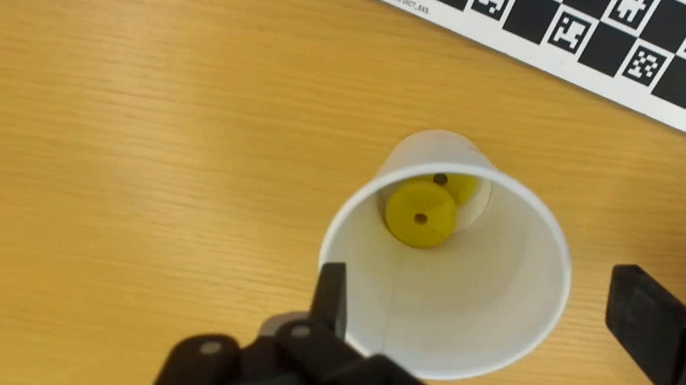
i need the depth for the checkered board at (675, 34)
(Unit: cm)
I'd estimate 24.0 centimetres.
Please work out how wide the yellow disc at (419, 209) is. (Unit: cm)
Around 3.8 centimetres across.
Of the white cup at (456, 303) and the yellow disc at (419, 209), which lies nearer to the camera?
Going with the white cup.
